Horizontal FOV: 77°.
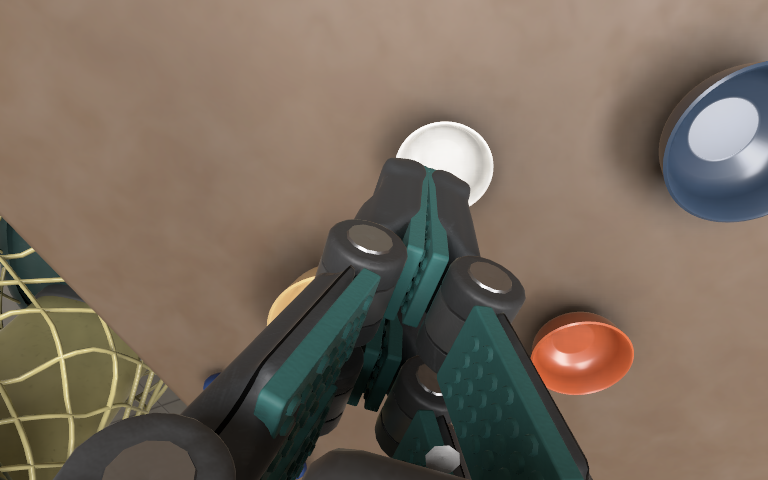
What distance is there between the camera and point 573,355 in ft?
1.383

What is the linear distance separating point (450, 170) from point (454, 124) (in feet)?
0.144

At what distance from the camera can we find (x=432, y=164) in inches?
13.55

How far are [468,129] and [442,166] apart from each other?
1.63 inches

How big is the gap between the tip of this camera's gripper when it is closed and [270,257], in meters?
0.286

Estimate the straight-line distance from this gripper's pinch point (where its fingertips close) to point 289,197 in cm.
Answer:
25.4

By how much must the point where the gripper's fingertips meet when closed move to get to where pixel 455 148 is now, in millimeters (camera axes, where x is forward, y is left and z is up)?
(201, -46, 71)

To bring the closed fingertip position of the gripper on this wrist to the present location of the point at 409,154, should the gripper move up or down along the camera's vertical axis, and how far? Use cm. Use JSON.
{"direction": "up", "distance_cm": 6.7}

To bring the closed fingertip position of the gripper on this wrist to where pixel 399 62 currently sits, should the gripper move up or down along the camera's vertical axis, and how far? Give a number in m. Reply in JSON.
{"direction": "up", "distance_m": 0.124}

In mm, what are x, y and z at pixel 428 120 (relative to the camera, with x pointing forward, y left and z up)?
(336, -31, 83)

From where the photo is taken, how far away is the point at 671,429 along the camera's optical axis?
469 mm

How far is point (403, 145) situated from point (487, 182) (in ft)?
0.204

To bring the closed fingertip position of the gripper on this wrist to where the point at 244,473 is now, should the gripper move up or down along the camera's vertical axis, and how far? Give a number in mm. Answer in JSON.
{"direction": "down", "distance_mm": 19}

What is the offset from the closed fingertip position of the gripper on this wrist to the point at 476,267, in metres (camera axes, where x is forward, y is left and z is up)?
(-0.040, -0.014, 0.002)

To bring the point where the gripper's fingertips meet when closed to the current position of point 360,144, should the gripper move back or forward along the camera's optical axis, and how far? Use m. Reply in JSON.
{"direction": "forward", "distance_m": 0.212}

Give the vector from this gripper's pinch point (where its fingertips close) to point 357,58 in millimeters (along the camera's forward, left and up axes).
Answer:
(183, 21, 127)

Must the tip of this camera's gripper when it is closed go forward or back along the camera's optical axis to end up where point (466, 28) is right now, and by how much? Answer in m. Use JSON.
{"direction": "forward", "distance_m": 0.168}

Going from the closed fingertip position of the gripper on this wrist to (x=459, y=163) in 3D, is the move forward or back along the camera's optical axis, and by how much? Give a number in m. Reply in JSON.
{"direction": "forward", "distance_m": 0.206}

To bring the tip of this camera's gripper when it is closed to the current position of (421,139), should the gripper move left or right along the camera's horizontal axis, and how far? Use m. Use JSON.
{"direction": "right", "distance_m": 0.022}

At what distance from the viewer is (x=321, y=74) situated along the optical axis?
0.325 m
